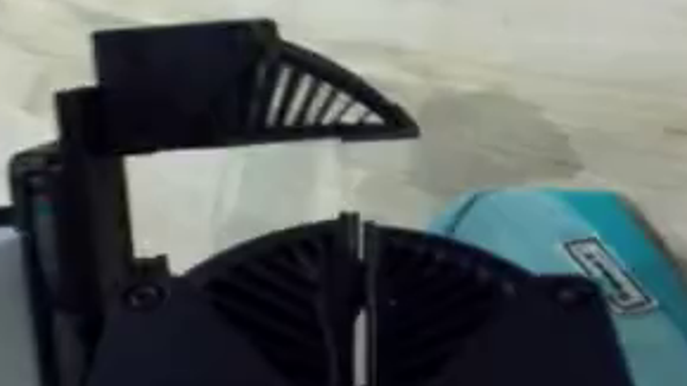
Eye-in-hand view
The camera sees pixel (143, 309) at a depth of 152 millimetres.
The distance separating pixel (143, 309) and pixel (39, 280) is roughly 135 millimetres.
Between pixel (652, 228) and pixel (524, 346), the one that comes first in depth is pixel (524, 346).
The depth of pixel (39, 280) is 273 millimetres.
